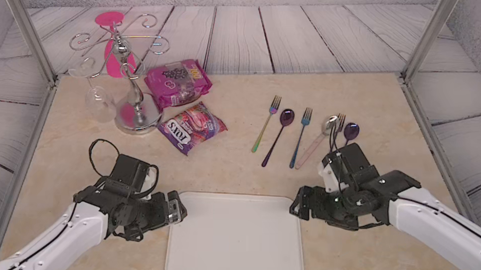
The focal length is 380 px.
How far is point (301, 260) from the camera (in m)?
0.845
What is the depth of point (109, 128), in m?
1.102
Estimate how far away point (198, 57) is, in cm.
122.0
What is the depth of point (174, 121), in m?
1.085
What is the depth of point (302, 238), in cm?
87.6
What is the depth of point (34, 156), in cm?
104.6
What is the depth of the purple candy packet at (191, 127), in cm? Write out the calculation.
Edge pixels: (181, 111), (201, 143)
True size ≈ 11.3 cm
Size in pixels = √((201 − 181)² + (143 − 111)²) = 38 px
Distance = focal length × true size ÷ size in pixels = 380 × 11.3 ÷ 38 = 113.0 cm
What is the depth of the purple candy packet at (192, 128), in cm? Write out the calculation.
Edge pixels: (170, 141), (213, 115)
True size ≈ 14.3 cm
Size in pixels = √((213 − 170)² + (141 − 115)²) = 50 px
Distance = focal length × true size ÷ size in pixels = 380 × 14.3 ÷ 50 = 108.7 cm
